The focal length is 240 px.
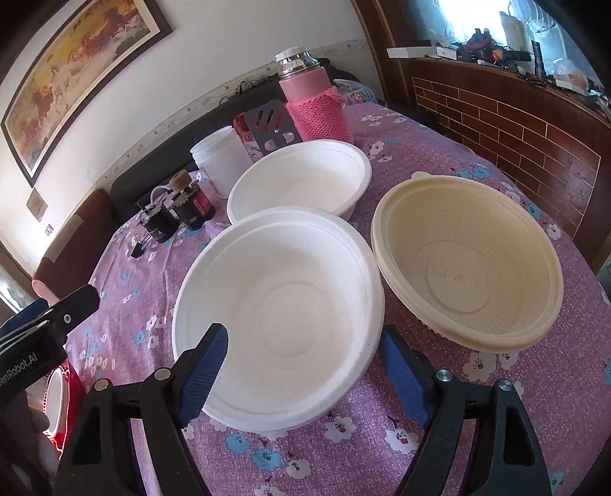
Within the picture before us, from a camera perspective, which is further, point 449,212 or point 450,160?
point 450,160

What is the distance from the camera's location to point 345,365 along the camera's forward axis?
0.10 m

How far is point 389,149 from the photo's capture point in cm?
29.0

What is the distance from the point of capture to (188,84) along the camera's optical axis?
3.566 feet

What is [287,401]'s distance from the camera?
129mm

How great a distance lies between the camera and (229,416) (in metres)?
0.11

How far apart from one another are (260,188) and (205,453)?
0.28 metres

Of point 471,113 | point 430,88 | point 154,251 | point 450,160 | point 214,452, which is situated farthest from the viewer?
point 430,88

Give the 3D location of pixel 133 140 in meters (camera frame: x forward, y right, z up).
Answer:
(1.214, -1.240, 0.907)

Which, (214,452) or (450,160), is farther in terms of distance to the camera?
(450,160)

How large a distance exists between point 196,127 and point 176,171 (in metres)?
0.31

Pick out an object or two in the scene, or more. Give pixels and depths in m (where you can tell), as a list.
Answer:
- brick-patterned wooden wall [516,126]
- purple flowered tablecloth [439,152]: 0.239 m
- cream plastic bowl [466,263]: 0.159 m

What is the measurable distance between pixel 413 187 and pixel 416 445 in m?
0.18

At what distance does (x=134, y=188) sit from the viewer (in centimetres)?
125.0

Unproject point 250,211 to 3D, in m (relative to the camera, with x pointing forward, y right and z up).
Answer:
(0.243, -0.055, 0.056)

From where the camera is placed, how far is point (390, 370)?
0.299 feet

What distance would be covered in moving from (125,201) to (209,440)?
1.73 m

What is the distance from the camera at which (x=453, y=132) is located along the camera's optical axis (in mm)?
748
